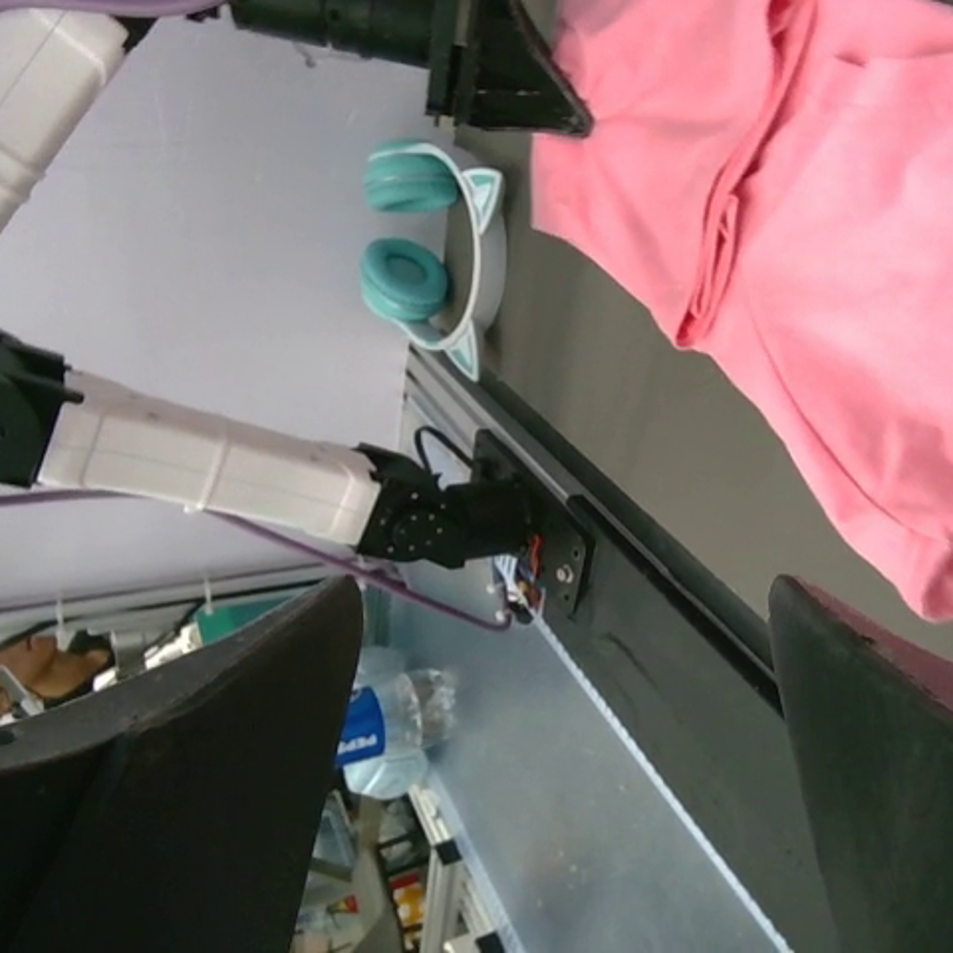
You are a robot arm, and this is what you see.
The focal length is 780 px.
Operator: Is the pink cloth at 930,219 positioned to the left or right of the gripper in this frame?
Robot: right
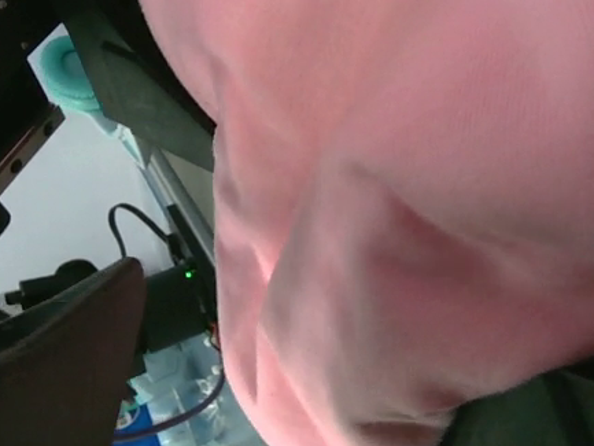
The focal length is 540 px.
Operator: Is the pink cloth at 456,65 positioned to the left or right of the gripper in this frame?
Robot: right
